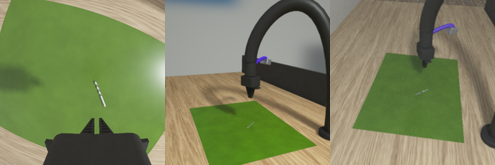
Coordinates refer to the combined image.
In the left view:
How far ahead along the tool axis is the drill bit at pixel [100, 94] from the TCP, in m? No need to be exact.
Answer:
0.12 meters more.
